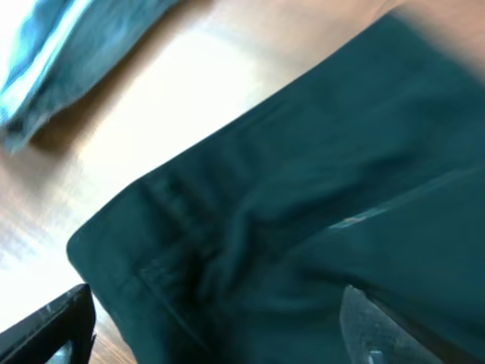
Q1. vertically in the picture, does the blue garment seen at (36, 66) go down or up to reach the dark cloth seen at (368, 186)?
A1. Down

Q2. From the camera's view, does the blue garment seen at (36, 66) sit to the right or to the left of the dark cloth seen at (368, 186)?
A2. Left

